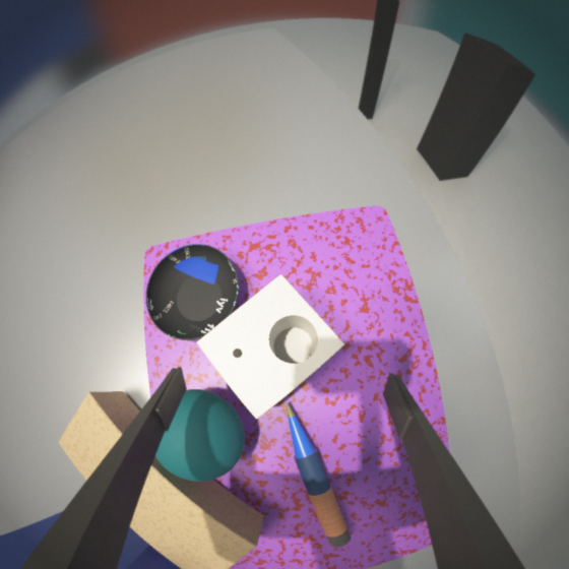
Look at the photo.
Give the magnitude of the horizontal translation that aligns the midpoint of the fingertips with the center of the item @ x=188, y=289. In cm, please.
approx. 10.2cm
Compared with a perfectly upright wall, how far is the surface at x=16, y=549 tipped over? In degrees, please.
approx. 0 degrees
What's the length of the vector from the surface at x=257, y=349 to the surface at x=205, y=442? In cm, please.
approx. 6.4cm
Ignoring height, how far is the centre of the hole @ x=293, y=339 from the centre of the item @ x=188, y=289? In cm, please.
approx. 9.1cm
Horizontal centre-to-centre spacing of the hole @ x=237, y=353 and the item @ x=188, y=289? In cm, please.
approx. 6.9cm
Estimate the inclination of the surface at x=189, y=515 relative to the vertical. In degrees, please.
approx. 90 degrees
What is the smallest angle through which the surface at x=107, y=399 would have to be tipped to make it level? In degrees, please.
approx. 90 degrees
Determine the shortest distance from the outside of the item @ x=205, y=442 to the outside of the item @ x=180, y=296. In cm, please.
approx. 3.7cm
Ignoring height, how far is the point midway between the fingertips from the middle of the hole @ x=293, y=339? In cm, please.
approx. 2.7cm
